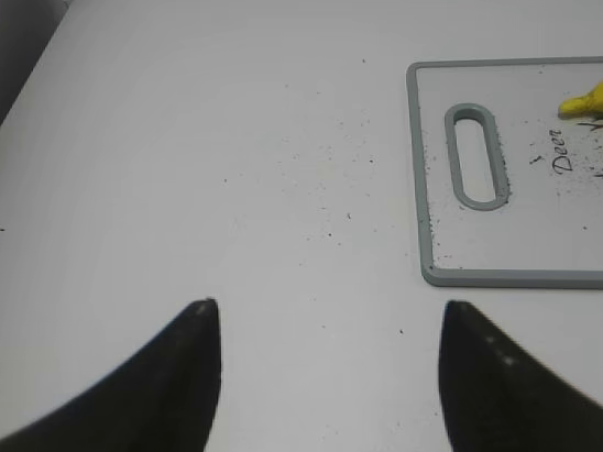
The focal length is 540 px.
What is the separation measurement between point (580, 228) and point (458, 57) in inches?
8.12

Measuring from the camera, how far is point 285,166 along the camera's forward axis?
0.441m

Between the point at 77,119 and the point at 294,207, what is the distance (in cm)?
23.1

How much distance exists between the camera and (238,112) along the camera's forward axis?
484 mm

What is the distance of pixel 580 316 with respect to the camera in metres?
0.345

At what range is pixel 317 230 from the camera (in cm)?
40.2

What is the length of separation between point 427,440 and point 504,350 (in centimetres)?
23.9

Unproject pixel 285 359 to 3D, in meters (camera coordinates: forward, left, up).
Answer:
(0.348, 0.010, -0.084)

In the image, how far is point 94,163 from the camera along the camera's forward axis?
46.4cm

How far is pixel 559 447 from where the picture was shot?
78 millimetres

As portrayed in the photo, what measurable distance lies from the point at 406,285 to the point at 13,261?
11.39 inches

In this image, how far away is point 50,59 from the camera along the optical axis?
0.555 metres

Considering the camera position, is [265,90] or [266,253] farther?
[265,90]

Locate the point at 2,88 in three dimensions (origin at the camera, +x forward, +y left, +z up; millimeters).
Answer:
(561, 305, 141)

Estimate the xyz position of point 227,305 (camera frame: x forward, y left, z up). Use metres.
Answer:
(0.375, 0.051, -0.054)

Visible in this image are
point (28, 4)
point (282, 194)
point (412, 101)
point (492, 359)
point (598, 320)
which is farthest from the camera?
point (28, 4)

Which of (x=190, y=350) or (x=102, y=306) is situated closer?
(x=190, y=350)

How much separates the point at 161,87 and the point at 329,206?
21.9 cm

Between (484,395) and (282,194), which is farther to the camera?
(282,194)

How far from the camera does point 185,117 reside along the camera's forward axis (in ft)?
1.596

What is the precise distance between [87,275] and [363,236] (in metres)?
0.202

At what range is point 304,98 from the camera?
48.6 centimetres

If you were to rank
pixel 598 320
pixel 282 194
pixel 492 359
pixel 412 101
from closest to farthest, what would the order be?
pixel 492 359 → pixel 598 320 → pixel 282 194 → pixel 412 101
